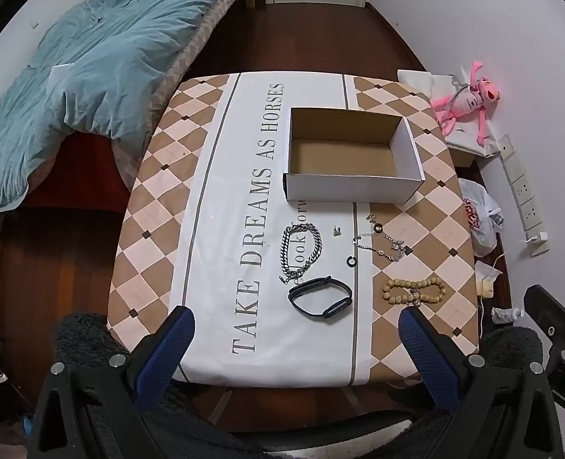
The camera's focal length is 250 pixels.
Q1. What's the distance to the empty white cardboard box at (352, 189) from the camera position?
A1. Roughly 31.1cm.

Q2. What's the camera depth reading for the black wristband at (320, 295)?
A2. Roughly 30.3cm.

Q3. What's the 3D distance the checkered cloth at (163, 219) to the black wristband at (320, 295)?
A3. Roughly 25.4cm.

